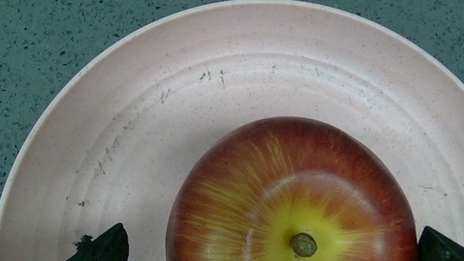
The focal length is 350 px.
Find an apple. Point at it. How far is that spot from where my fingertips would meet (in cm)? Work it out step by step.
Where the fingertips would meet: at (272, 238), depth ~ 10.2 cm
Apple: at (292, 239), depth ~ 9.0 cm
Forward = object depth - fingertip depth = 9.0 - 10.2 = -1.2 cm
Right of the fingertips ~ 0.4 cm
Down from the fingertips ~ -0.2 cm
Distance = sqrt(forward**2 + right**2 + down**2) = sqrt((-1.2)**2 + 0.4**2 + (-0.2)**2) = 1.3 cm
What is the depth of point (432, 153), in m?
0.171
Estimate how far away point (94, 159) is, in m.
0.154
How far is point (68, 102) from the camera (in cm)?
14.5
